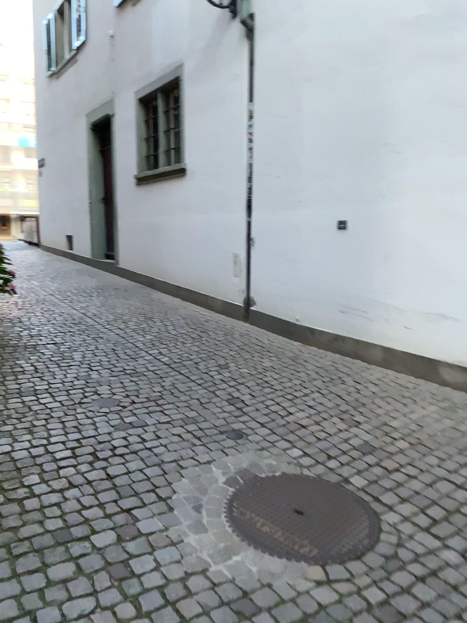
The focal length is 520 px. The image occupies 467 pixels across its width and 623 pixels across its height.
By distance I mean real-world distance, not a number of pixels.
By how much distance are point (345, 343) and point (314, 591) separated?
9.92 ft

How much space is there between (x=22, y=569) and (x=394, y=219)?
3.59 metres

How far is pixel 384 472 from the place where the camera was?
286 cm

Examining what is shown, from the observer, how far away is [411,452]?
304 cm

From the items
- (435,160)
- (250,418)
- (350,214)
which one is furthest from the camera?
(350,214)

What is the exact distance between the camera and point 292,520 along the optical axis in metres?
2.40

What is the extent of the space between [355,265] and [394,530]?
269 cm

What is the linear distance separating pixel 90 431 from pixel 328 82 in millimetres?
3590

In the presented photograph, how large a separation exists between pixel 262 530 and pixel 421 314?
2.48m

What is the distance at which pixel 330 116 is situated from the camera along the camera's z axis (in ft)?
15.4

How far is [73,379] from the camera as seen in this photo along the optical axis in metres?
4.05

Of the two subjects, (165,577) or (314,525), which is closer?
(165,577)

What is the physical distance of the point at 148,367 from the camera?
4449 mm

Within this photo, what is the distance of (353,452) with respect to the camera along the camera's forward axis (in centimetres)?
306

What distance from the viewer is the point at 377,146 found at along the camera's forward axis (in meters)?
4.36

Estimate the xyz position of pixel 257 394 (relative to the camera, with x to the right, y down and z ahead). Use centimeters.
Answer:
(19, 68, 393)

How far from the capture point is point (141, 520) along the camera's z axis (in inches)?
91.0

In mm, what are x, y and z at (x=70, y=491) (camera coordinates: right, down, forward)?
(-785, 905, 2500)

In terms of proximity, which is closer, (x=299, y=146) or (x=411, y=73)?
(x=411, y=73)

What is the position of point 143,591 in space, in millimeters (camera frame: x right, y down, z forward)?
(-326, 1050, 1892)

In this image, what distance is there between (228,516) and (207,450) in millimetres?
656

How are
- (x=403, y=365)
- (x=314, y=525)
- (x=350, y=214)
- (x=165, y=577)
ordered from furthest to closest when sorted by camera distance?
1. (x=350, y=214)
2. (x=403, y=365)
3. (x=314, y=525)
4. (x=165, y=577)
